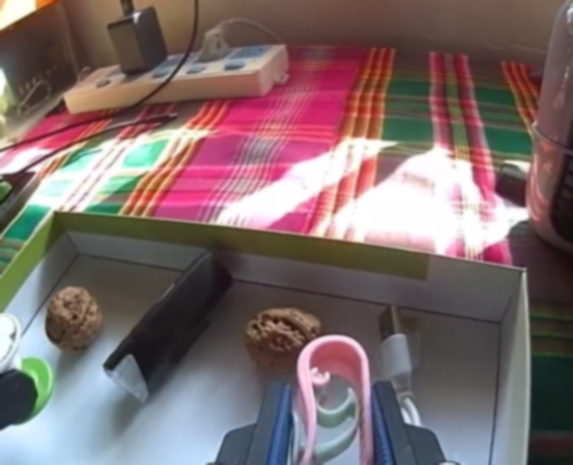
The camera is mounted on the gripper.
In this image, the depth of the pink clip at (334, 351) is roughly 12.5 centimetres.
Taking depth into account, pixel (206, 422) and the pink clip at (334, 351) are 6.4 centimetres apart.
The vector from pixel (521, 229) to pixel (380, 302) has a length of 9.5 centimetres.
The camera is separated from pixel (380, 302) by 17.4 centimetres.
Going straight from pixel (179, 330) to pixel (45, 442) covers 8.7 centimetres.
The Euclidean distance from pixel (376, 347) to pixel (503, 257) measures 8.5 centimetres.
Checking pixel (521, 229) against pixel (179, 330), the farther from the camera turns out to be pixel (521, 229).
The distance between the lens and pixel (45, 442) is 15.0 centimetres.
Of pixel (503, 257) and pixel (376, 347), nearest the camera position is pixel (376, 347).
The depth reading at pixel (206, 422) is 15.0 centimetres.
